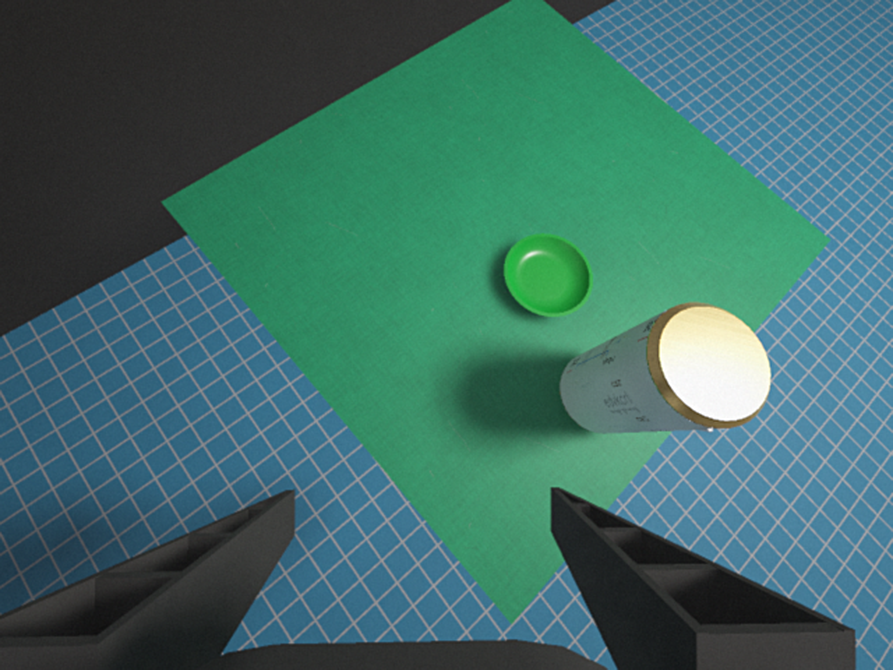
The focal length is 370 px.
The lateral and vertical move bringing the gripper in line with the can at x=670, y=374 is 12 centimeters to the right and 5 centimeters up.
The gap between the jaw tips and the bowl at x=549, y=275 is about 24 centimeters.
The side offset from the fingertips to pixel x=779, y=479 works out to 28 centimeters to the right.
The arm's lateral step to align the jaws with pixel x=74, y=344 is 27 centimeters to the left.
In the gripper's forward direction, the gap from the tips to the can at x=670, y=374 measures 4 centimeters.
The Euclidean distance from the gripper fingertips to pixel x=321, y=589 is 17 centimeters.
Along where the gripper points, the separation between its tips and pixel x=74, y=344 is 14 centimeters.
Moving straight along its axis, the tool tip reaches the level of pixel x=779, y=479 after 15 centimeters.
